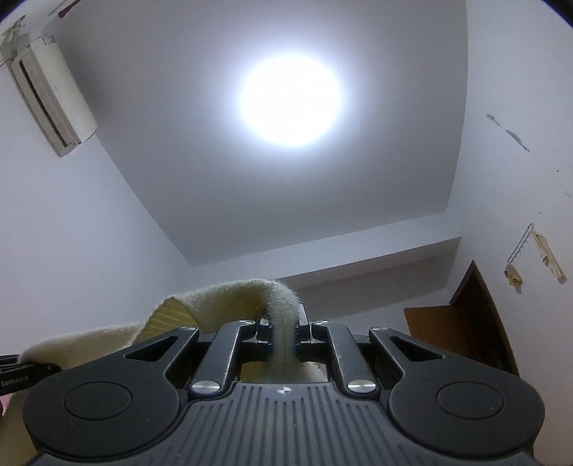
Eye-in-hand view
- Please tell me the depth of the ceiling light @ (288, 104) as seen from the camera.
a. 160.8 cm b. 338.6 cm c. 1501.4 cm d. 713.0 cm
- a
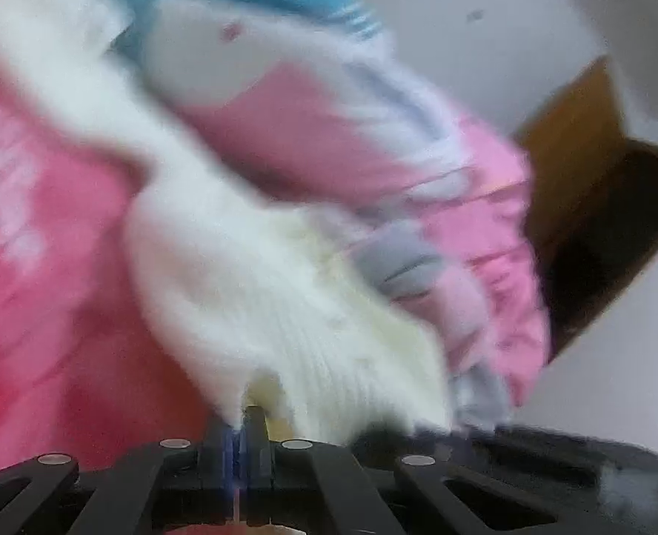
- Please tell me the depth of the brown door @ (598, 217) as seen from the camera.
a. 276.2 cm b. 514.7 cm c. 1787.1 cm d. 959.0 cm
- a
